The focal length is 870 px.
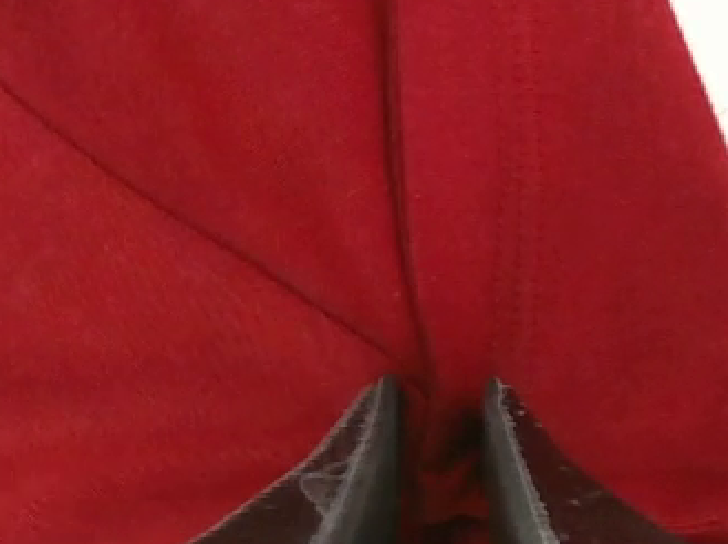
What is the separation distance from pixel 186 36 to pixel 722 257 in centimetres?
10.0

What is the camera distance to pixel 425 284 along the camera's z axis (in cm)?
14.7

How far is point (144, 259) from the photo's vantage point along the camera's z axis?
0.502ft

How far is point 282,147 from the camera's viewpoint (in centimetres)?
15.0

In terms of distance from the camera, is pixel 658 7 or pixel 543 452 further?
pixel 658 7

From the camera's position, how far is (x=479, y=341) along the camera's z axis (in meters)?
0.148

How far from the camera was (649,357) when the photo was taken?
0.482 ft

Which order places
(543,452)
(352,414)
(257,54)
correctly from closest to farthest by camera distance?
1. (543,452)
2. (352,414)
3. (257,54)

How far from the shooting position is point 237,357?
15.1 cm

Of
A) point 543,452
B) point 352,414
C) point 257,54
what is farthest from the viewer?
point 257,54

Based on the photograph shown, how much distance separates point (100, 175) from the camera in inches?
6.07

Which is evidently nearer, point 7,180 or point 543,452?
point 543,452

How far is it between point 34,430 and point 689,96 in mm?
126

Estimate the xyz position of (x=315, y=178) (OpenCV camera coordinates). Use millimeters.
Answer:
(-8, -16, 150)

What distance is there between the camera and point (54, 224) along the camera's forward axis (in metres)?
0.154

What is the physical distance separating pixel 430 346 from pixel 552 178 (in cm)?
3.6

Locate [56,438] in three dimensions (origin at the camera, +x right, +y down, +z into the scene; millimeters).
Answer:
(-52, 29, 153)

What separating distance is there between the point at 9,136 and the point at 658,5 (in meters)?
0.114

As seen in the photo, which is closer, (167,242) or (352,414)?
(352,414)

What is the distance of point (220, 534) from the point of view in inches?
3.43

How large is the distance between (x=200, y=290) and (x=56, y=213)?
28 mm

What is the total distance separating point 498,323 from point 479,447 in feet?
0.074

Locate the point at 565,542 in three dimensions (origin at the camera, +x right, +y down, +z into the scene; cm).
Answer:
(1.9, 2.6, 8.0)
